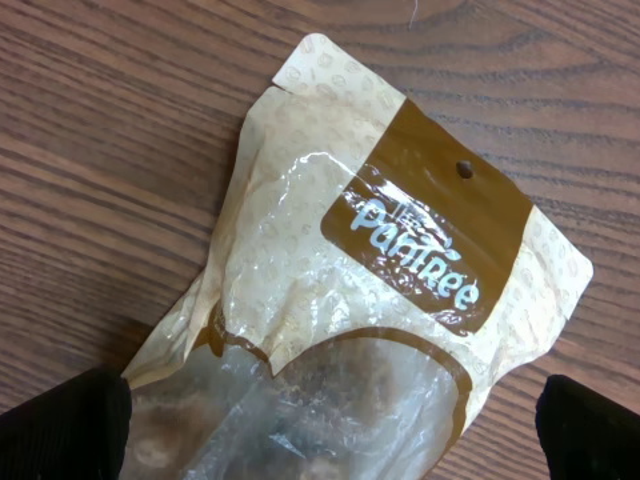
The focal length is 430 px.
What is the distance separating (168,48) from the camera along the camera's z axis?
0.172m

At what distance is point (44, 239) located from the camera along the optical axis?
0.171m

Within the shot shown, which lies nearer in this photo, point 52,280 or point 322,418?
point 322,418

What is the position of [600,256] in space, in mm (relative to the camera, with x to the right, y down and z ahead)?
(123, 7, 185)

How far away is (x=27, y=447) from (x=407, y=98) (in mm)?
160

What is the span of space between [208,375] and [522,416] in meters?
0.135

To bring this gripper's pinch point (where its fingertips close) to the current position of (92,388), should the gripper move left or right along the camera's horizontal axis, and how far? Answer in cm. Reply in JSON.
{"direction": "left", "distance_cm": 4.7}

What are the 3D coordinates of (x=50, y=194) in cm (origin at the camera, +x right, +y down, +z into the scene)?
(-10.6, -1.8, 17.1)

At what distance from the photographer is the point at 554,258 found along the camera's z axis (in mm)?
175

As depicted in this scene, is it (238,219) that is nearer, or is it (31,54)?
(238,219)

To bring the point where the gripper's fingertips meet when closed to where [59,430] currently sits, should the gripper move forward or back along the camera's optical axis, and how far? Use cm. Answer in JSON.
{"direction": "back", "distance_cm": 1.9}

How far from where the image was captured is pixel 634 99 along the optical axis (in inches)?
7.26

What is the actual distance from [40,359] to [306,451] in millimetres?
111

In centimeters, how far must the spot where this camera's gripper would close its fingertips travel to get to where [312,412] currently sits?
5.6

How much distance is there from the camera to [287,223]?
5.75 inches

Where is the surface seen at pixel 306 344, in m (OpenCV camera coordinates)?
(-0.005, 0.036, 0.148)

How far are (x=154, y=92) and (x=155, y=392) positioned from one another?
0.372ft

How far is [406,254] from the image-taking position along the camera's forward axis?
151 mm

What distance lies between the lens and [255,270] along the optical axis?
14.6cm

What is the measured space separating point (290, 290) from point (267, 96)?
6.9 centimetres

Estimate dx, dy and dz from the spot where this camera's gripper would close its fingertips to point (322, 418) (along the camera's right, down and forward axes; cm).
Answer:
(-0.1, 2.6, 5.1)

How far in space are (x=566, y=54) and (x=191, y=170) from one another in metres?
0.166

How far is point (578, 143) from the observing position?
7.22 inches

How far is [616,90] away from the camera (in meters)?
0.184

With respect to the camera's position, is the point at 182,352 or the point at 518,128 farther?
the point at 518,128
